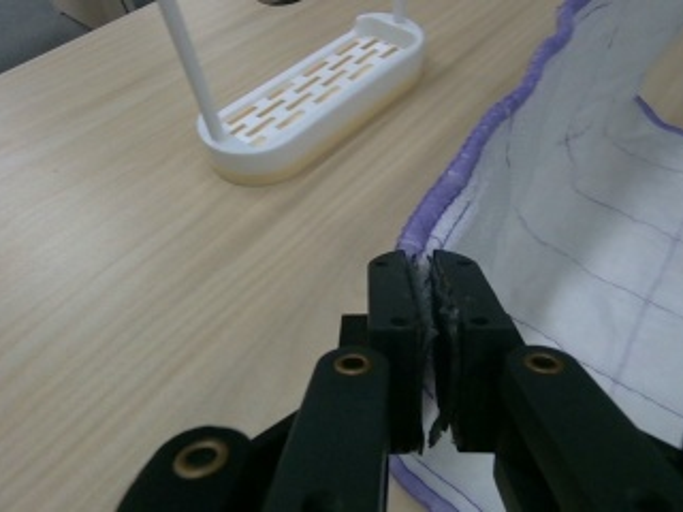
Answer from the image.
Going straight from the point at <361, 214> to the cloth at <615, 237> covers 13.1 cm.
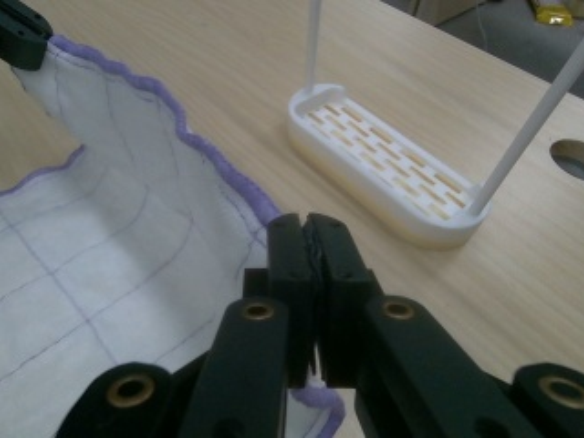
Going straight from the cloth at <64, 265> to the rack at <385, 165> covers 22.7 cm.
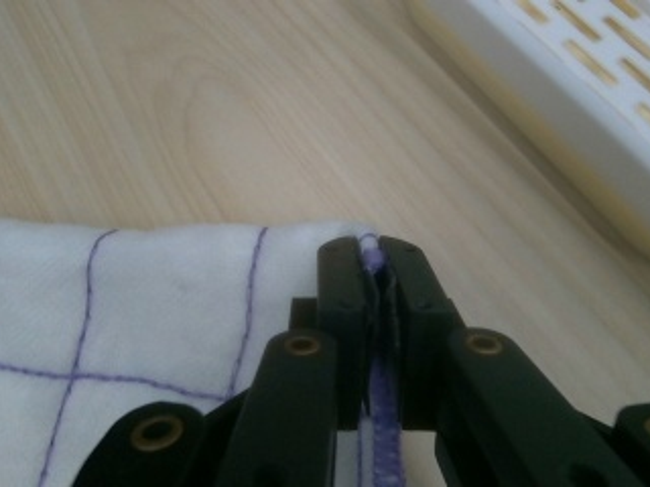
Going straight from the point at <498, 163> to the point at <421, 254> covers 7.3 cm.
